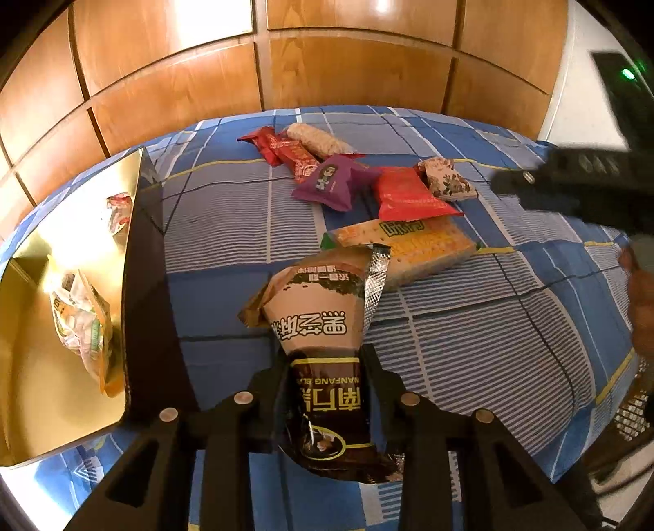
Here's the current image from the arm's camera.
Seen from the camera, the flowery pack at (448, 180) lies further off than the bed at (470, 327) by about 2.1 in.
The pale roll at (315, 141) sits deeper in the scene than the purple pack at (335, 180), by 2.3 in.
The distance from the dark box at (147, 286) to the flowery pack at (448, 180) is 9.3 in.
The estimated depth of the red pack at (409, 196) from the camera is 6.4 in.
